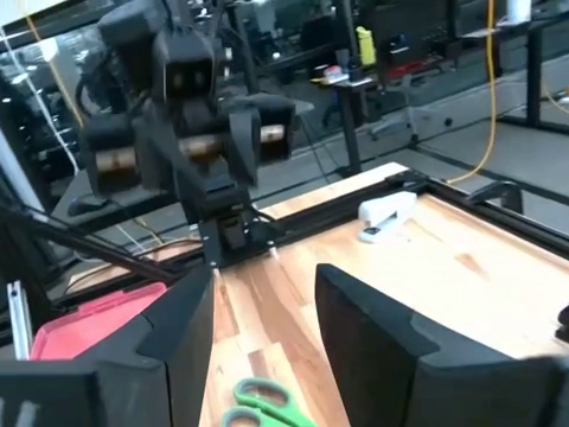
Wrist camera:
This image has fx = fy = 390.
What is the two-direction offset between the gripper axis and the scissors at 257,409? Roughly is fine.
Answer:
The gripper should go 2 cm to the right and 28 cm down.
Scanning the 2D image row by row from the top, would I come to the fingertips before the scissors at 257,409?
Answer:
Yes.
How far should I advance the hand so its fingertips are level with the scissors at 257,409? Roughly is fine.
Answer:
Estimated 21 cm.
